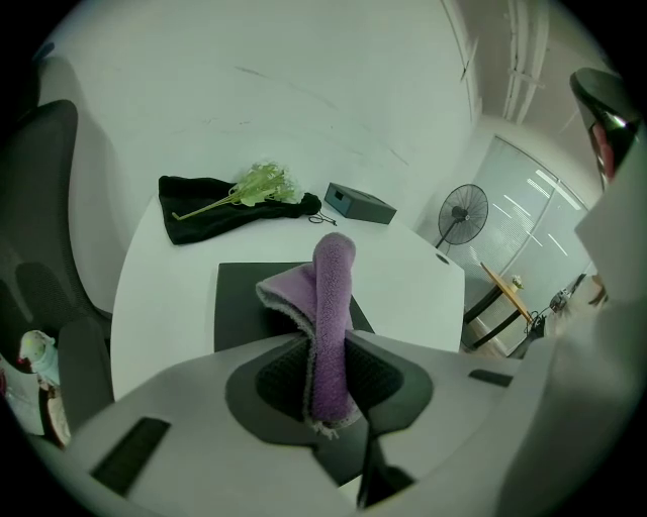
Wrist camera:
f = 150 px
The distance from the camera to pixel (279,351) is 8 centimetres.
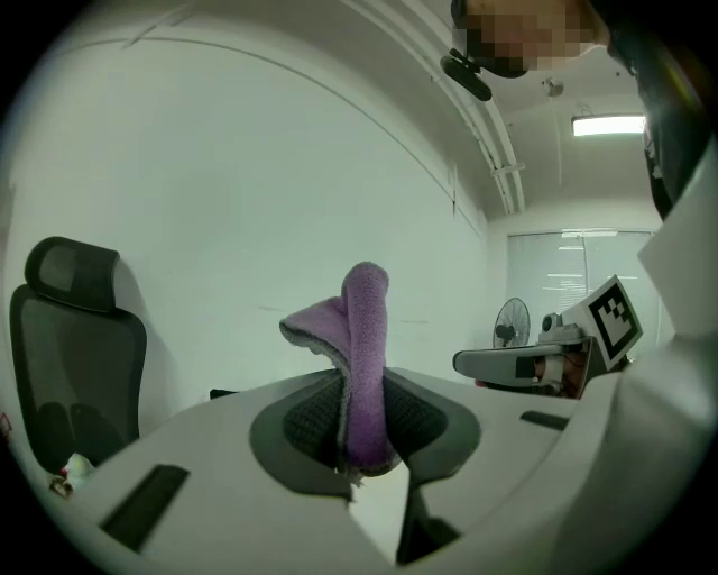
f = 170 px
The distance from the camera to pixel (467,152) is 146 centimetres.
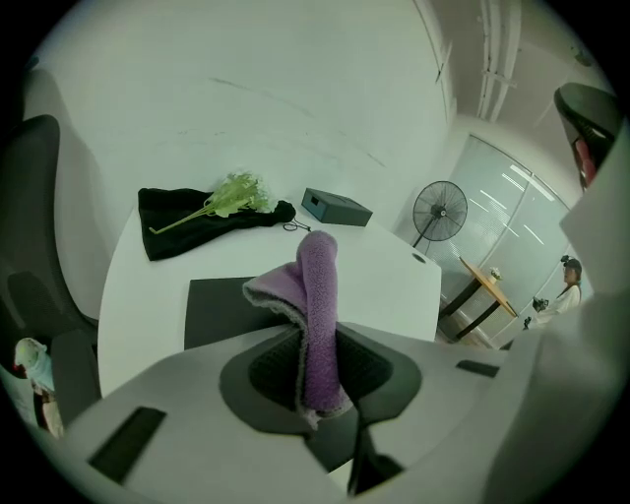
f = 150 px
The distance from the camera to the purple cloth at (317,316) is 10 centimetres.
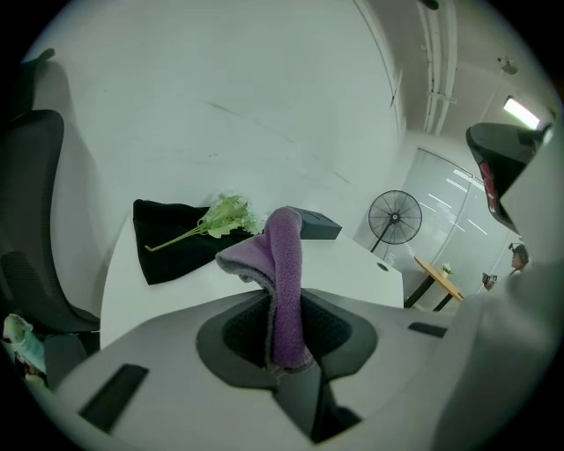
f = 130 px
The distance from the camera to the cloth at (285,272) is 10 centimetres.
